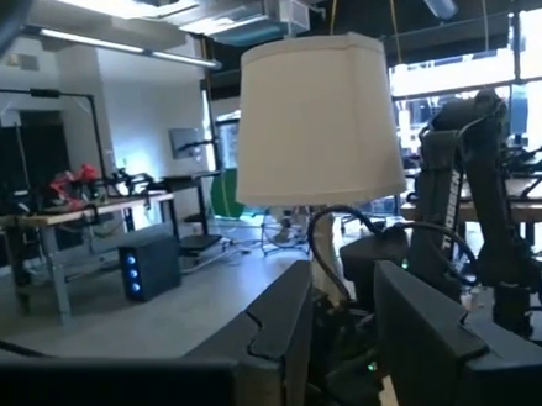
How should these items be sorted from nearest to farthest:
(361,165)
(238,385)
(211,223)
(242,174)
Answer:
1. (238,385)
2. (361,165)
3. (242,174)
4. (211,223)

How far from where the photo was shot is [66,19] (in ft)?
14.629

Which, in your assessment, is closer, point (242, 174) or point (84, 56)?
point (242, 174)

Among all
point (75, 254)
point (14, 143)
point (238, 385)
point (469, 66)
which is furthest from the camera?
point (14, 143)

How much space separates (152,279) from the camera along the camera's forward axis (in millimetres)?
3625

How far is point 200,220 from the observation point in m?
5.332

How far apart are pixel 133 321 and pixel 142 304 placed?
0.345m

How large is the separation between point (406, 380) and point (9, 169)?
206.63 inches

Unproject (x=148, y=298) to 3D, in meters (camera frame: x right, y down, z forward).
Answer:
(-1.059, 0.834, 3.591)

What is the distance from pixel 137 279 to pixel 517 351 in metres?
3.737

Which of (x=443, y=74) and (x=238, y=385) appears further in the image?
(x=443, y=74)

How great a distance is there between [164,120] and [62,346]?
3.168m

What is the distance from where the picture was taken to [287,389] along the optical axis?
2.45 inches

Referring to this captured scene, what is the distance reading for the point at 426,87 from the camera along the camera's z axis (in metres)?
4.350

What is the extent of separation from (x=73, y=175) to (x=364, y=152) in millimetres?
3789

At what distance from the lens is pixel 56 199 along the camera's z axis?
11.965ft

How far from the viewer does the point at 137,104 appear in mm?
5017

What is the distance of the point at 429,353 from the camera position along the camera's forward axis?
0.067 meters

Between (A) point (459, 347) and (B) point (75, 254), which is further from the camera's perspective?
(B) point (75, 254)

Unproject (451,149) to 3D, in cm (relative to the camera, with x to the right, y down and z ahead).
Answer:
(21.7, -6.4, 46.2)

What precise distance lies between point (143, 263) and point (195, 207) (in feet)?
5.978

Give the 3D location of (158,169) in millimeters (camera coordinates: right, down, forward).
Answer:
(-1405, -420, 5223)

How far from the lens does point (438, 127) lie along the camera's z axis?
508 mm
